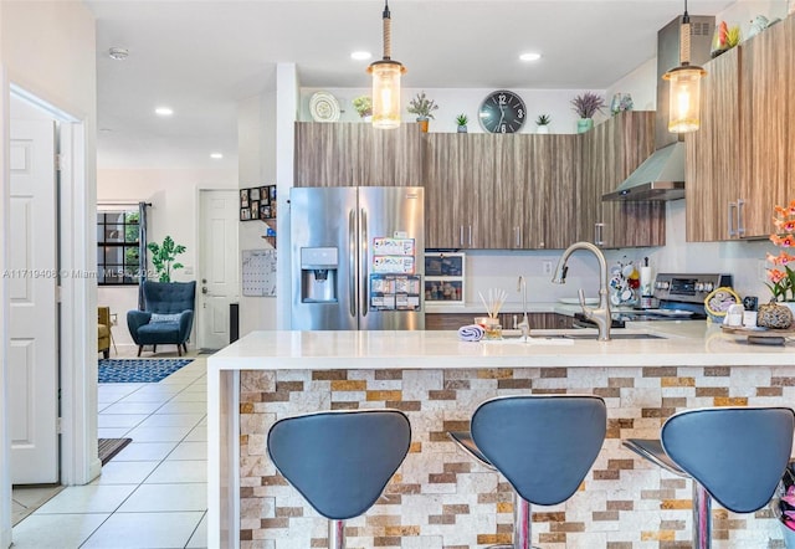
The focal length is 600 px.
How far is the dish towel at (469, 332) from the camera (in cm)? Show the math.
Endpoints: (457, 333), (484, 333)
True size ≈ 10.2 cm
Apparent size = 484 - 457 = 27 px
Depth = focal length · true size / apparent size = 600 · 10.2 / 27 = 226.7 cm
